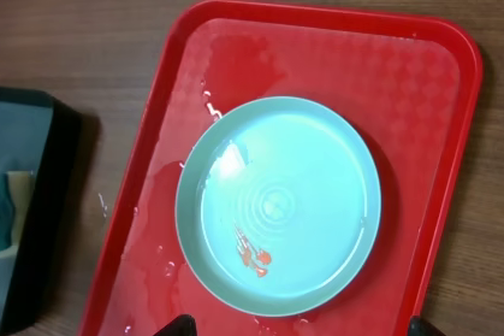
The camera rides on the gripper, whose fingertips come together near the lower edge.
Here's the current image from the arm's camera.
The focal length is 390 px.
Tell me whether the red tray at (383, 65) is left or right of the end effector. right
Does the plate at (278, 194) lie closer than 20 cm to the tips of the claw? no
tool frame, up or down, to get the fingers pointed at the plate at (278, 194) down
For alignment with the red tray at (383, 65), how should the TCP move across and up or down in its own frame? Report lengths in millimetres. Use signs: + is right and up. [68, 31]
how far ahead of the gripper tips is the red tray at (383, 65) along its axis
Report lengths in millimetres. 274
